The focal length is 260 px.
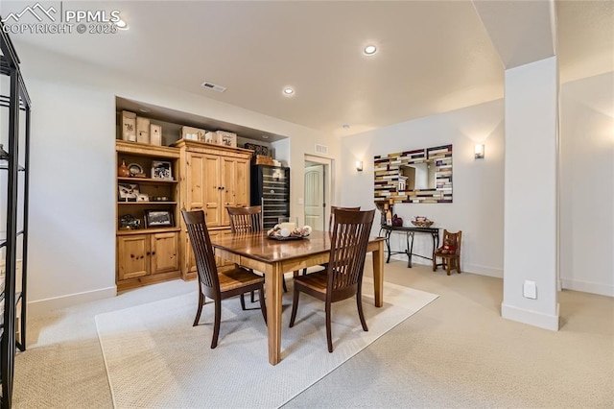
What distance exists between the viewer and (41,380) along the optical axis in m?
1.61

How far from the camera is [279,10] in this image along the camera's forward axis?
2.08 metres

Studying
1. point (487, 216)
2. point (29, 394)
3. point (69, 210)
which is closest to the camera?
point (29, 394)

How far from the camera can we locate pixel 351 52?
8.67 ft

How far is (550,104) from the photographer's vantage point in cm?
224

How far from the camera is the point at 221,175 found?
13.4 feet

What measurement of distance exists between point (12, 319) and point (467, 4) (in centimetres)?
362

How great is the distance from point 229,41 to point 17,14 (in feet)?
5.57

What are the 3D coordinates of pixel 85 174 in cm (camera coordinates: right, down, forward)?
(-243, -33, 289)

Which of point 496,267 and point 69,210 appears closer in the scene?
point 69,210

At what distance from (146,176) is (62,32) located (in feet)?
6.16

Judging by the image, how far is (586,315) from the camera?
2.53 meters

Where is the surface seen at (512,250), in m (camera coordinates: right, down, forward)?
(1.91, 0.42, 2.45)

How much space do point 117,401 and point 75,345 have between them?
94 centimetres

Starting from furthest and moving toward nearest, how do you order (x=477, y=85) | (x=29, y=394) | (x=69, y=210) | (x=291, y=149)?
(x=291, y=149) → (x=477, y=85) → (x=69, y=210) → (x=29, y=394)

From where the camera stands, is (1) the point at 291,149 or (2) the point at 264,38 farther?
(1) the point at 291,149

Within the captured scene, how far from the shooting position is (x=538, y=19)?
178cm

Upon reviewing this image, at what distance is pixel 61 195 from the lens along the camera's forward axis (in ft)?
9.02

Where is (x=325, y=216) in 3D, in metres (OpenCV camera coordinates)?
(0.43, 0.27, 6.04)

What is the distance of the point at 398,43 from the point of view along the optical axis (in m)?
2.49

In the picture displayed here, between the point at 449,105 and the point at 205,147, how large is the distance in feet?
12.3

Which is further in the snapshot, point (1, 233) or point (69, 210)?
point (69, 210)

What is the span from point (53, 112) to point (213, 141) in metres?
1.78
